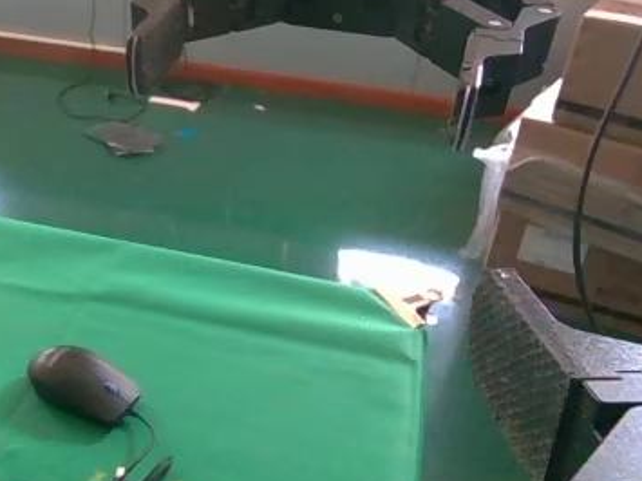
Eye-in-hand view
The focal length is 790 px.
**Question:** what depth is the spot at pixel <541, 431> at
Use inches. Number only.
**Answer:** 5.4

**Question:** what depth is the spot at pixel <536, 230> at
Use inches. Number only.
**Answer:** 89.9

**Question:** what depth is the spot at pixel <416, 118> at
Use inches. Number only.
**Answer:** 136.0

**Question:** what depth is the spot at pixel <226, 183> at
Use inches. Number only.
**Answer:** 108.8

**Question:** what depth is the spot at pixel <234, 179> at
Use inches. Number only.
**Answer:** 109.7

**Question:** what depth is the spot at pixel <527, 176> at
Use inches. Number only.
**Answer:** 88.1

